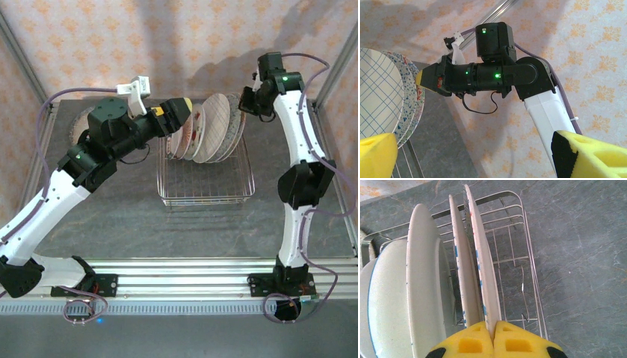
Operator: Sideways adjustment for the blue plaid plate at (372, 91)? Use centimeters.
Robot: 21.4 left
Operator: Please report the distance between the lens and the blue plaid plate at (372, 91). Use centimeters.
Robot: 38.3
